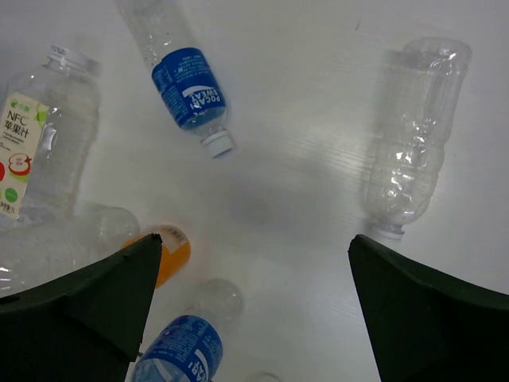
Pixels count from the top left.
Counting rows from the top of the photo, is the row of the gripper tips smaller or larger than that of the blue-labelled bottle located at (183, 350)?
Smaller.
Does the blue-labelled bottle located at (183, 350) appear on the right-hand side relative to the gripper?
No.
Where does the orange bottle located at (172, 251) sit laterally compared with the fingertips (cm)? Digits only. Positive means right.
-9.8
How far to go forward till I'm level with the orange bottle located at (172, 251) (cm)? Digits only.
10.7
